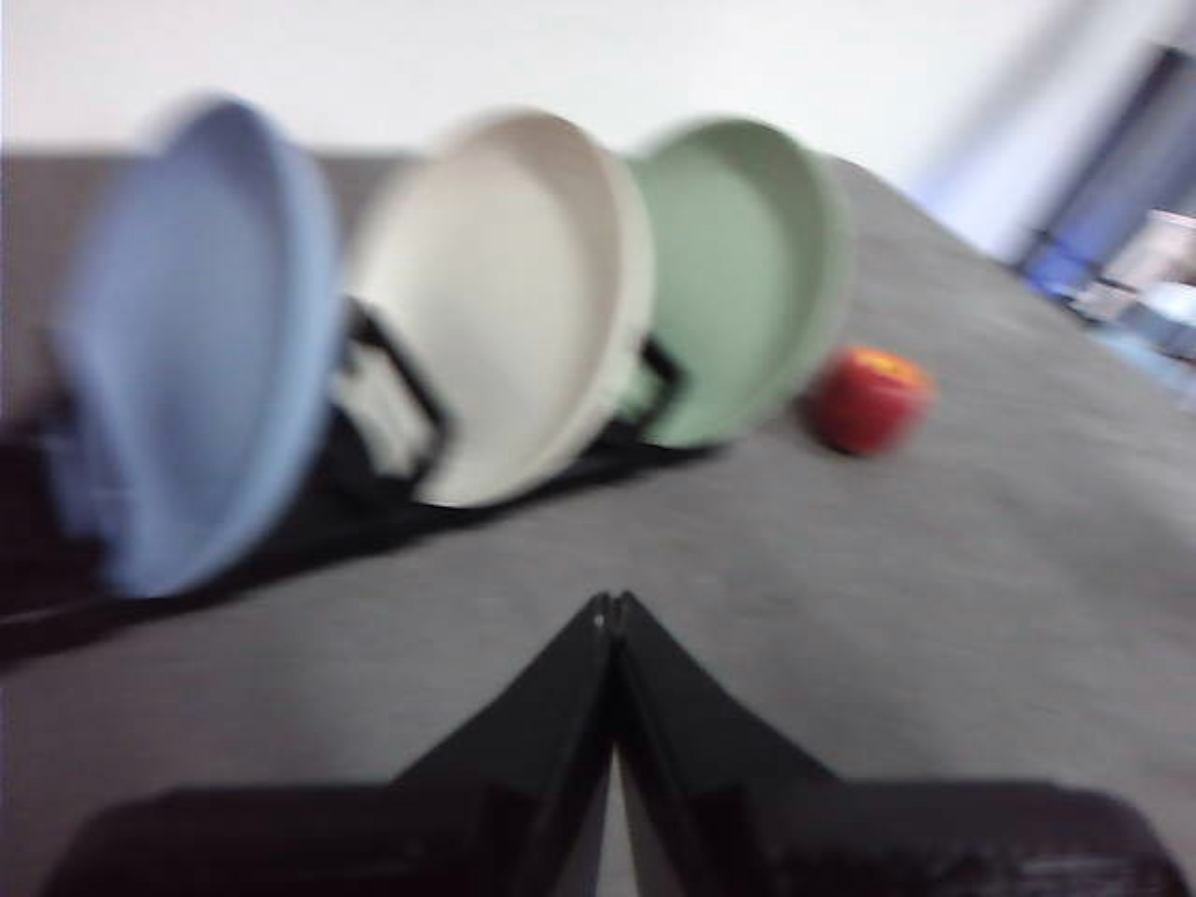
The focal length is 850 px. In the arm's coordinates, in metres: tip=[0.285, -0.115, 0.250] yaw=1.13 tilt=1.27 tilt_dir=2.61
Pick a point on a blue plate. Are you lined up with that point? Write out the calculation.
Blue plate: at (200, 335)
Spot straight below the gripper: below the image
Offset right in the image ≈ -0.132 m
Offset up in the image ≈ 0.199 m
Image right, in the arm's axes = (cos(yaw), sin(yaw)) = (cos(1.13), sin(1.13)) = (0.427, 0.904)
Image up, in the arm's axes = (-sin(yaw), cos(yaw)) = (-0.904, 0.427)
Move = offset right × image right + offset up × image up = -0.132 × (0.427, 0.904) + 0.199 × (-0.904, 0.427) = (-0.236, -0.034) m
New position = tip + move = (0.285, -0.115) + (-0.236, -0.034) = (0.049, -0.149) m
Distance to move = √((-0.236)² + (-0.034)²) = 0.238 m
Lined up (within 0.02 m)? 0.238 ≥ 0.02, so no
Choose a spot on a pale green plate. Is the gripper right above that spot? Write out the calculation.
Pale green plate: at (744, 210)
Spot straight below the gripper: below the image
Offset right in the image ≈ 0.107 m
Offset up in the image ≈ 0.403 m
Image right, in the arm's axes = (cos(yaw), sin(yaw)) = (cos(1.13), sin(1.13)) = (0.427, 0.904)
Image up, in the arm's axes = (-sin(yaw), cos(yaw)) = (-0.904, 0.427)
Move = offset right × image right + offset up × image up = 0.107 × (0.427, 0.904) + 0.403 × (-0.904, 0.427) = (-0.319, 0.269) m
New position = tip + move = (0.285, -0.115) + (-0.319, 0.269) = (-0.034, 0.154) m
Distance to move = √((-0.319)² + 0.269²) = 0.417 m
Lined up (within 0.02 m)? 0.417 ≥ 0.02, so no
